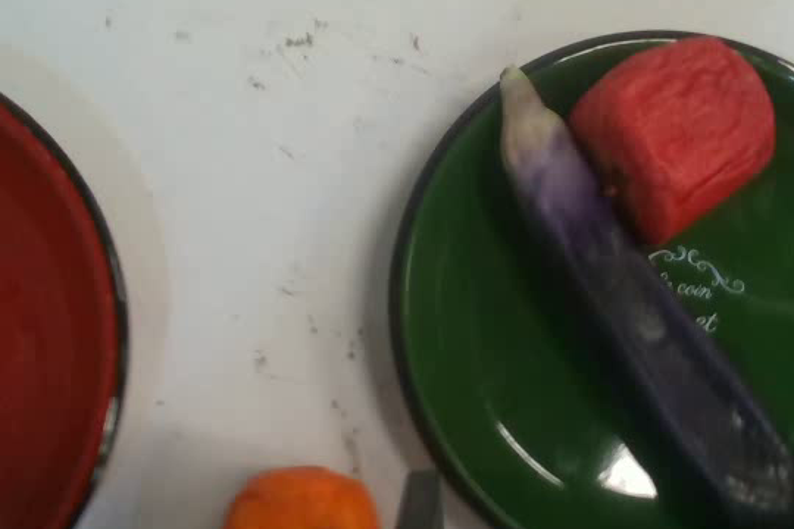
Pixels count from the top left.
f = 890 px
width of the red chunk in scene: 67mm.
